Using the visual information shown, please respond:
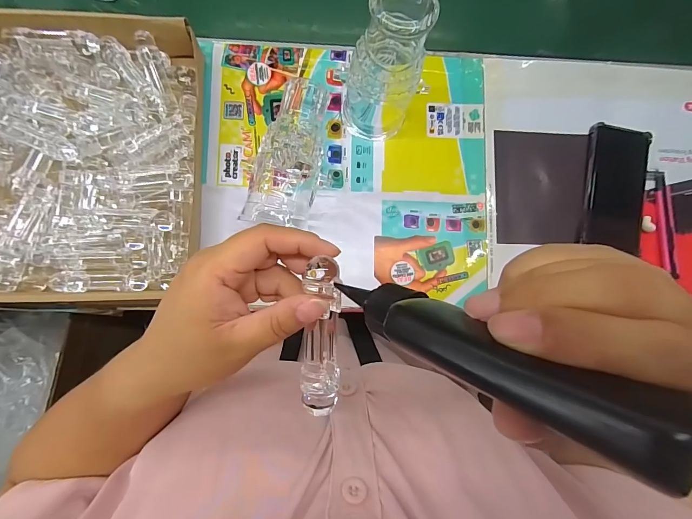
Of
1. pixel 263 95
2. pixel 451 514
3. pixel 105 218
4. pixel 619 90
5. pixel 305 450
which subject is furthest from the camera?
pixel 619 90

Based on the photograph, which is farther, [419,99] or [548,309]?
[419,99]

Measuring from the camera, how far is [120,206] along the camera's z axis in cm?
37.4

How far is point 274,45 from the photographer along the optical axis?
446 mm

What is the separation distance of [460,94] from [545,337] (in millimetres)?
435

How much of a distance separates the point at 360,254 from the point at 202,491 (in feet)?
0.94

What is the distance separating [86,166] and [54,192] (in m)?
0.04

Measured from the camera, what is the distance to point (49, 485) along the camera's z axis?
24.0cm

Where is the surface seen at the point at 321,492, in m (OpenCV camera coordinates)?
(-0.014, 0.137, 0.206)

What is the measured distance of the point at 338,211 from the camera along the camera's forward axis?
43.2cm

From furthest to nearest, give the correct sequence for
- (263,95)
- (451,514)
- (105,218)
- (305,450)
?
(263,95) → (105,218) → (305,450) → (451,514)

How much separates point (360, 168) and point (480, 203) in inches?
6.19

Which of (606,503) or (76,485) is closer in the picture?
(606,503)

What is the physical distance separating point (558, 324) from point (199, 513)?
0.679 ft

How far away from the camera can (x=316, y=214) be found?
42.9 cm

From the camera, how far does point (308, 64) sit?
1.454 feet

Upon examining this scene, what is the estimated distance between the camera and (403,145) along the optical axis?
44.3cm

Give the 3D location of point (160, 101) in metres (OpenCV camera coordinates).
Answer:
(-0.211, -0.180, 0.400)

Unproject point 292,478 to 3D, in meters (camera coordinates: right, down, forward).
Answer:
(-0.032, 0.132, 0.212)

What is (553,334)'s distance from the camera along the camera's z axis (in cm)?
10.0

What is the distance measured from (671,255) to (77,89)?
0.74 metres

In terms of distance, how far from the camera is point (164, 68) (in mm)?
397
